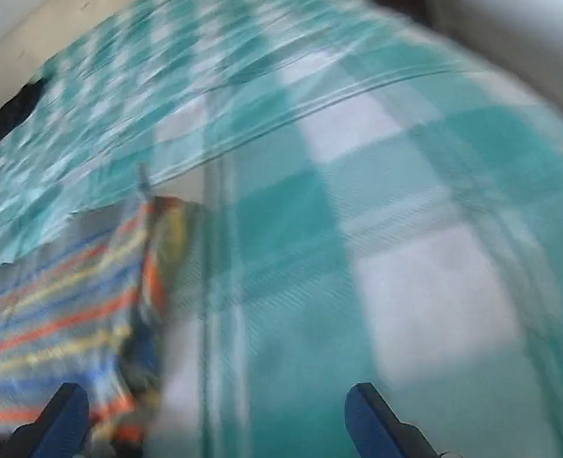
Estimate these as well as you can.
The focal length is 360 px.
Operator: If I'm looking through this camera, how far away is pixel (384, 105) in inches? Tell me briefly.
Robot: Pixel (384, 105) lies at roughly 11 inches from the camera.
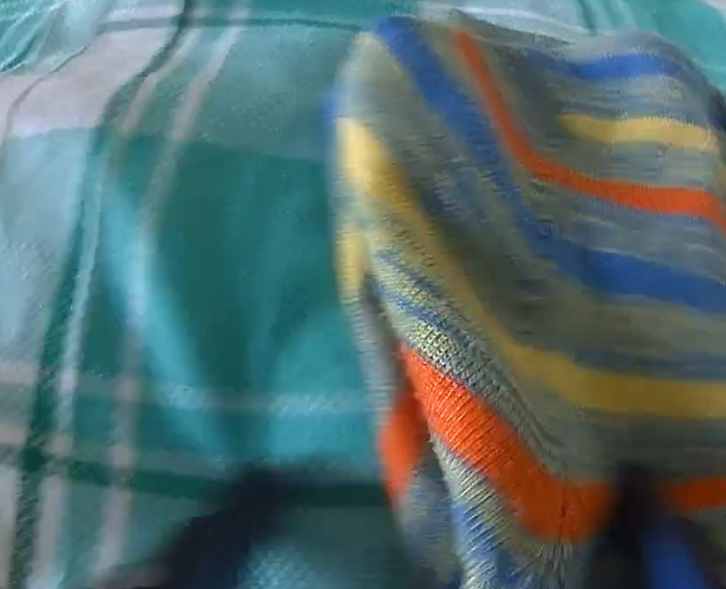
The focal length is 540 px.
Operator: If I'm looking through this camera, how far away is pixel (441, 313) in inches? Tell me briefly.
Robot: Pixel (441, 313) lies at roughly 3 inches from the camera.
